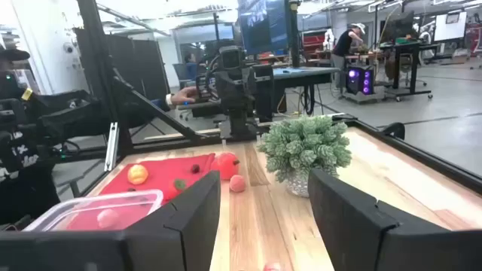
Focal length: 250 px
| range to the pink fruit at (236,183) from gripper tips | 377 millimeters |
